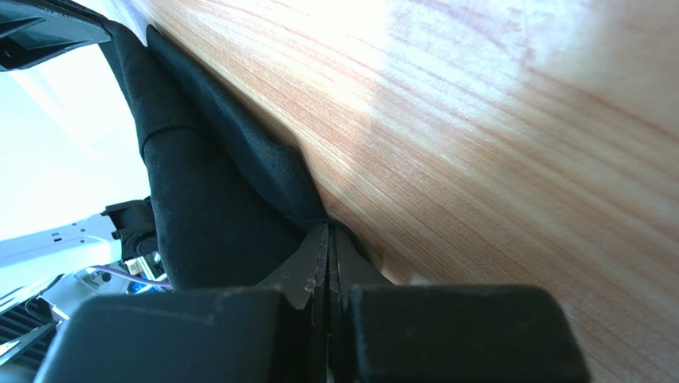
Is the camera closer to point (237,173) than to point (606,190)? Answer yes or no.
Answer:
No
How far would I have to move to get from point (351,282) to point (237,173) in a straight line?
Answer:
10.9 cm
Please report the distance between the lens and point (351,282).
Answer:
8.2 cm
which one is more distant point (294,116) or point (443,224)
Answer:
Point (294,116)
